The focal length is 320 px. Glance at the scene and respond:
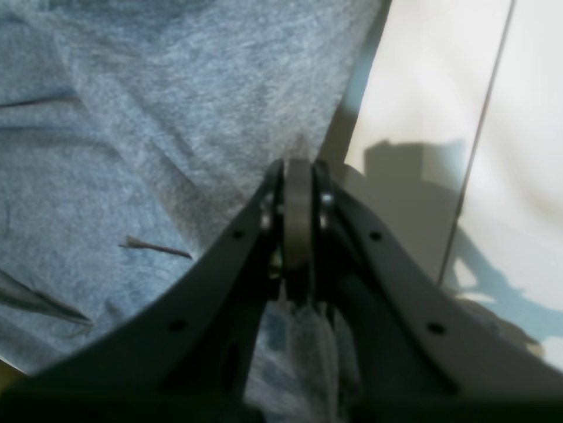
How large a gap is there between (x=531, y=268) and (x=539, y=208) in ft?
0.083

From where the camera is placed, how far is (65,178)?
19.7 cm

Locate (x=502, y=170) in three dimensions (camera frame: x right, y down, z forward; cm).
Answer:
(8.4, -1.6, 11.6)

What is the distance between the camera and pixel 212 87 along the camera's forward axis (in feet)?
0.454

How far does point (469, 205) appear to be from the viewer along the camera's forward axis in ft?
0.408

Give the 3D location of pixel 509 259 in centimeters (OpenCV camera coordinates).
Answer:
(9.3, 2.0, 12.4)

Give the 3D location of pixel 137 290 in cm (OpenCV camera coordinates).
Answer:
(-8.3, 4.6, 19.3)

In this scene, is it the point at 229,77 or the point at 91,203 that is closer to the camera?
the point at 229,77

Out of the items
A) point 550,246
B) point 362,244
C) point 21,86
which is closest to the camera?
point 362,244

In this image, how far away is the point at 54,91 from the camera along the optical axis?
0.598ft

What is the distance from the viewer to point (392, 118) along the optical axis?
127 mm

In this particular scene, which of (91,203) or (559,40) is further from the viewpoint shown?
(91,203)

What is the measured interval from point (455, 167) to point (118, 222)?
0.175 meters

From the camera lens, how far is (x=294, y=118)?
0.127m

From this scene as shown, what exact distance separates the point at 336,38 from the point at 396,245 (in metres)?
0.083

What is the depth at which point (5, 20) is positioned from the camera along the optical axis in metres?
0.182

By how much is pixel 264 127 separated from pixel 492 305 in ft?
0.402

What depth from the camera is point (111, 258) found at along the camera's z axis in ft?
0.648

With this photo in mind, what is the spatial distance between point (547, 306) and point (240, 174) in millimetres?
139

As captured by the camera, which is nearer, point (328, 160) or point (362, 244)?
point (362, 244)

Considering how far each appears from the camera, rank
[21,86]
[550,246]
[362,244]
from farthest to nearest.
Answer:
[21,86] → [550,246] → [362,244]

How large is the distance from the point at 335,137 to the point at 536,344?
4.85 inches

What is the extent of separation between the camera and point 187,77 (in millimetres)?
141
